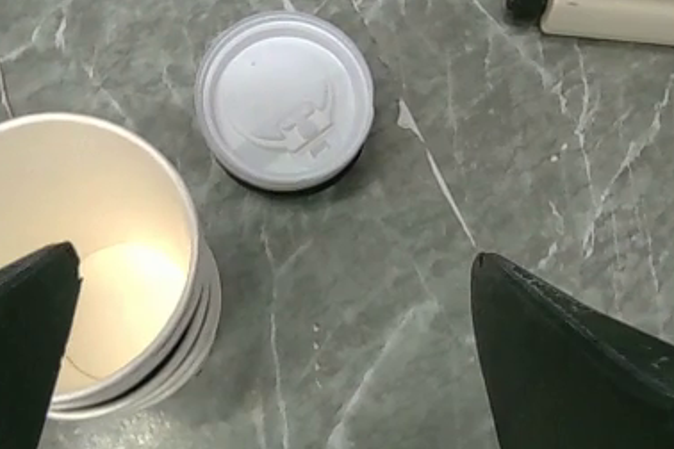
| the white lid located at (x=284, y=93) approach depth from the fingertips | 192 millimeters. |
